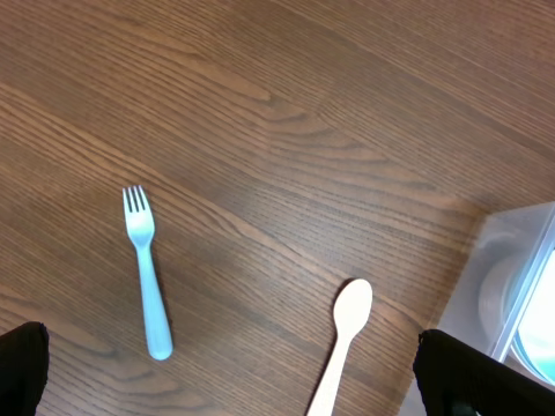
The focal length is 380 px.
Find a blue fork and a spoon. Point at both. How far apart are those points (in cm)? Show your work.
Blue fork: at (139, 220), depth: about 34.5 cm
Spoon: at (353, 305), depth: about 34.6 cm
Offset across the image: about 21.2 cm
Depth offset = 34.6 - 34.5 = 0.1 cm
Straight-line distance = sqrt(offset across the image^2 + depth offset^2) = sqrt(21.2^2 + 0.1^2) = 21.2 cm
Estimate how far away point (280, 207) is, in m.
0.360
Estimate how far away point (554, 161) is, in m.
0.376
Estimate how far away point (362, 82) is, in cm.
37.4
